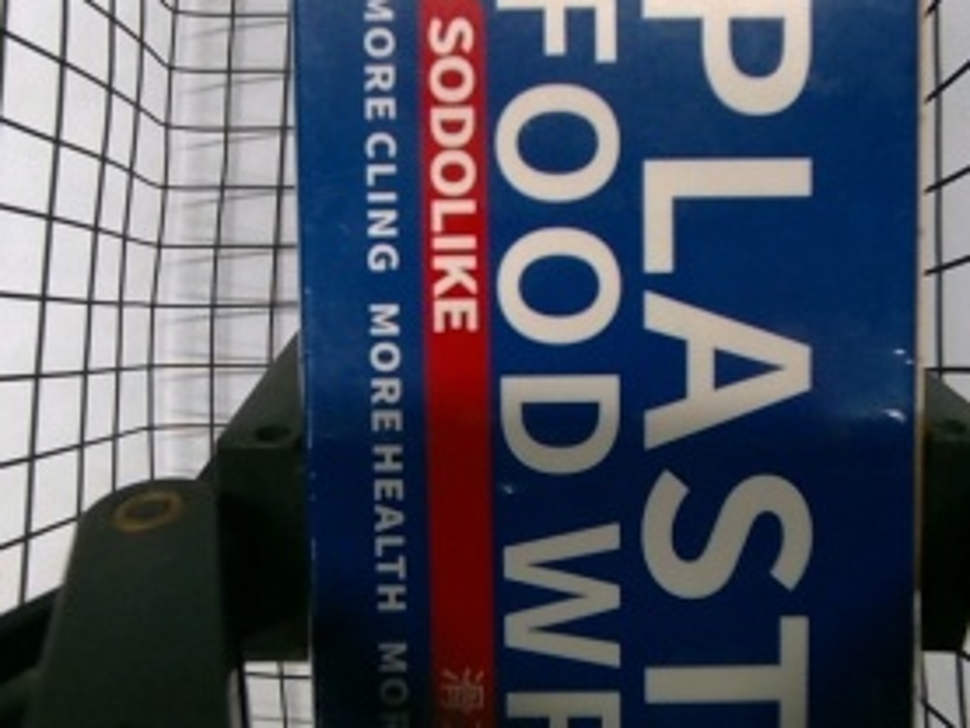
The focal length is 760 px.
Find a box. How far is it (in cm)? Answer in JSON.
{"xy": [611, 68], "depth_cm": 5.4}
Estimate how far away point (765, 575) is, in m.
0.06
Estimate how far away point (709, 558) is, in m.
0.06
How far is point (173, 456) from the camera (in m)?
0.17
